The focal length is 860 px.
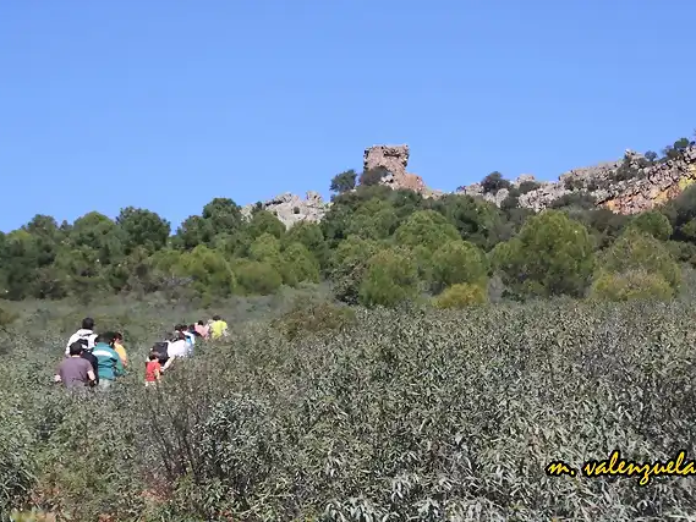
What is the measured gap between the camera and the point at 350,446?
4.80 metres

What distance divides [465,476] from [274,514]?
1440mm

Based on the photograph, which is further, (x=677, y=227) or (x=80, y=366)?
(x=677, y=227)

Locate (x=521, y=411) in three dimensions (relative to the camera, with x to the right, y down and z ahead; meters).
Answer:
(0.95, 0.82, 4.67)

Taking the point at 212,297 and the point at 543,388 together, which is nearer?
the point at 543,388

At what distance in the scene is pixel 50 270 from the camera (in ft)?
128

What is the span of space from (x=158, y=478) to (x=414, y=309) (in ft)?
17.4

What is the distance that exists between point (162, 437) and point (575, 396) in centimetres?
325

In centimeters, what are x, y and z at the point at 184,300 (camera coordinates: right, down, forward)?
(-638, 152, 3328)

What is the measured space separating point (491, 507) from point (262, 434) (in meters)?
2.24

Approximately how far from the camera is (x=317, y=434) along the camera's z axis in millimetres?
5425

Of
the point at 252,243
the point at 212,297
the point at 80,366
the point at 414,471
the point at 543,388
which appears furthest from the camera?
the point at 252,243

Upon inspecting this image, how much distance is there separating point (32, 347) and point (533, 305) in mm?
9830

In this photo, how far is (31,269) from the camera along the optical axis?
39365mm

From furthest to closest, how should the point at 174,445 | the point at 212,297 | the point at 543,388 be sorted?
the point at 212,297 > the point at 174,445 > the point at 543,388

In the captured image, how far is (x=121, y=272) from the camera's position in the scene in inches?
1498

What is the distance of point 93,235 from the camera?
4883cm

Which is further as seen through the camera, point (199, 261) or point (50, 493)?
point (199, 261)

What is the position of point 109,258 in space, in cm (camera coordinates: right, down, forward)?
(-1204, -12, 4316)

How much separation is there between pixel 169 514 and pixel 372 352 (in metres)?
2.36

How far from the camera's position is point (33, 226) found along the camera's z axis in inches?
2236

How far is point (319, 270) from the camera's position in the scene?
148 ft

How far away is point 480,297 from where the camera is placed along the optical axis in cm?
2314
